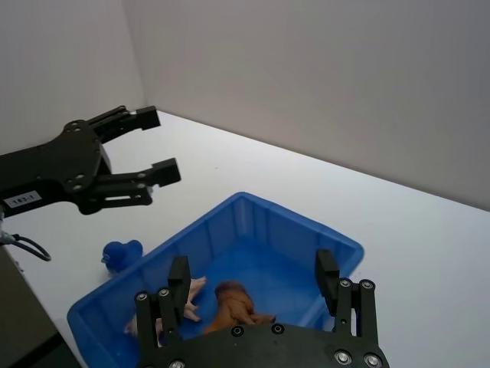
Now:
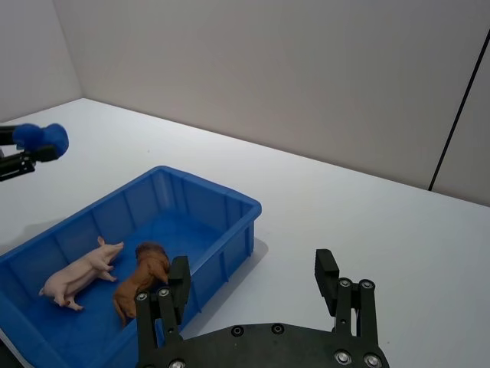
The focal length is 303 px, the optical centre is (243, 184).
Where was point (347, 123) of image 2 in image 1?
[446, 148]
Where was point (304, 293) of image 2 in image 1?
[416, 357]
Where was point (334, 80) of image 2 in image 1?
[435, 99]
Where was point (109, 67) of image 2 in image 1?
[174, 77]
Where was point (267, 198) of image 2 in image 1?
[353, 230]
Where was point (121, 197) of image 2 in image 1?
[203, 227]
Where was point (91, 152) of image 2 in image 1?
hidden
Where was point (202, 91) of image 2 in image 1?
[273, 105]
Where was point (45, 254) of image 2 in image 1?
[131, 289]
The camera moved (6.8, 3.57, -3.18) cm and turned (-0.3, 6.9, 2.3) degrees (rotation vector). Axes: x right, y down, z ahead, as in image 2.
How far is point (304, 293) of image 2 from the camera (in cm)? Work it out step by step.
In image 1: (416, 357)
Lens distortion: small
Corrected for the turn = (416, 357) rotated by (0.3, -6.9, -2.3) degrees = (376, 339)
Shift in x = 376 - 304 = 72 px
Pixels from centre = 376 - 243 = 133 px
Depth = (focal length * move right - pixels from centre * move ahead) / shift = (303 * 6.8 - 133 * (-3.18)) / 72 = (2060.4 - (-422.94)) / 72 = 2483.34 / 72 = 34.5 cm
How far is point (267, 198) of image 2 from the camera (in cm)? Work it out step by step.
In image 1: (353, 230)
Lens distortion: small
Corrected for the turn = (353, 230) rotated by (0.3, -6.9, -2.3) degrees = (315, 223)
Shift in x = 315 - 267 = 48 px
Pixels from centre = 315 - 243 = 72 px
Depth = (focal length * move right - pixels from centre * move ahead) / shift = (303 * 6.8 - 72 * (-3.18)) / 48 = (2060.4 - (-228.96)) / 48 = 2289.36 / 48 = 47.7 cm
